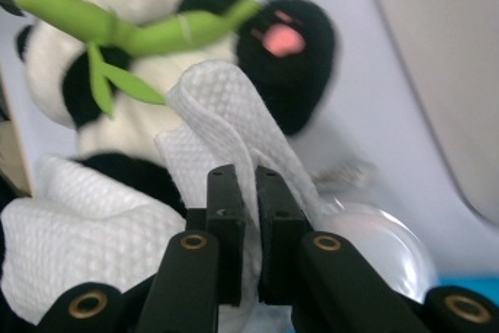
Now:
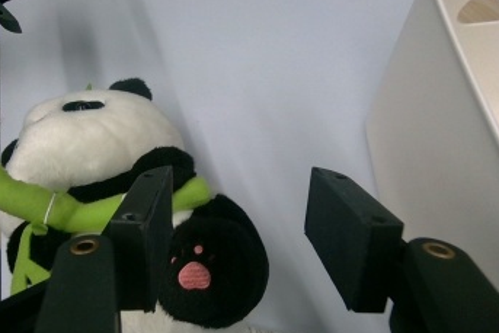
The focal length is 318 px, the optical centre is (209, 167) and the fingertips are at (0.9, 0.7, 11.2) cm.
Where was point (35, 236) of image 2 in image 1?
[103, 47]
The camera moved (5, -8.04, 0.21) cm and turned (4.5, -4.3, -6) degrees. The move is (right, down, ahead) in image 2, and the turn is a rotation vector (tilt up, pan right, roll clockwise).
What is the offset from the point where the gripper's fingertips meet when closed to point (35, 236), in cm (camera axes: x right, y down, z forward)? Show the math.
Same point in image 1: (103, 47)
Lens distortion: small
Corrected for the turn = (103, 47) rotated by (-4.5, 4.3, 6) degrees = (142, 68)
Disparity in y = 68 - 236 = -168 px
Pixels from centre = 68 - 167 = -99 px
Depth = (focal length * move down - pixels from centre * move ahead) / disparity = (318 * (-8.04) - (-99) * 0.21) / (-168) = (-2556.72 - (-20.79)) / (-168) = -2535.93 / (-168) = 15.1 cm
Right of the camera = (x - centre x) * depth / focal length = (35 - 209) * 15.1 / 318 = -8.3 cm
Down from the camera = (y - centre y) * depth / focal length = (236 - 167) * 15.1 / 318 = 3.3 cm
From the fingertips = (right, down, depth) - fingertips = (-8.3, 3.3, 15.1) - (0.9, 0.7, 11.2) = (-9.2, 2.6, 3.9) cm
Between the fingers? no
